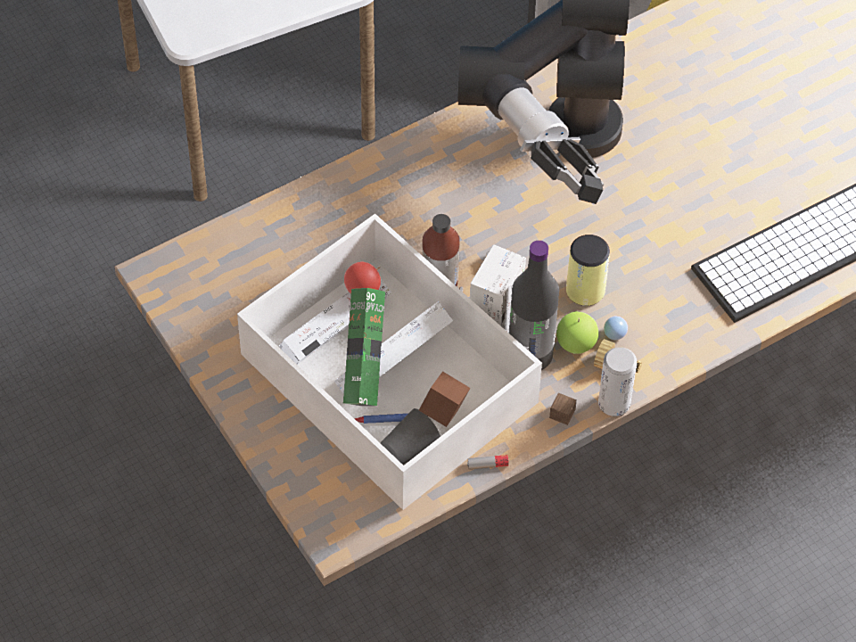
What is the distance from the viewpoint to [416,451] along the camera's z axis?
12.756 ft

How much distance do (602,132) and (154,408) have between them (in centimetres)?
108.0

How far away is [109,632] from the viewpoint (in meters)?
4.46

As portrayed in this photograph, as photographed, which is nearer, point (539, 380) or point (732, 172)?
point (539, 380)

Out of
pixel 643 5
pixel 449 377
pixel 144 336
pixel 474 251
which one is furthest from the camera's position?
pixel 643 5

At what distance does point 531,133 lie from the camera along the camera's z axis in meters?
4.03

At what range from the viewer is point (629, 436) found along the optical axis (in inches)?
185.37

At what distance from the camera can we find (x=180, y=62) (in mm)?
4644

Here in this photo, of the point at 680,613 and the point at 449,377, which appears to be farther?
the point at 680,613

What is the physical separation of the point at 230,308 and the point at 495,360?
1.505ft

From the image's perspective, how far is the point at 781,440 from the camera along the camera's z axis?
4708mm

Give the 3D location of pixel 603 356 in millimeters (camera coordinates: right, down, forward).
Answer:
(288, 58, 3999)

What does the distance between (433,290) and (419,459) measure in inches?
14.19

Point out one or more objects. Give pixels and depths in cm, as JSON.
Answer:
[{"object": "bottle", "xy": [442, 247], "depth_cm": 400.7}, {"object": "block", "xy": [590, 189], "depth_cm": 396.7}]

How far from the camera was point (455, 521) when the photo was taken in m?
4.60

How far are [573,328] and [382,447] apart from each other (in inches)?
16.21

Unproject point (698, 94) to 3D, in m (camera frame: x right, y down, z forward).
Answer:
(0.485, -0.405, 4.363)

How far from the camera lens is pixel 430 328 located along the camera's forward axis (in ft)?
13.00
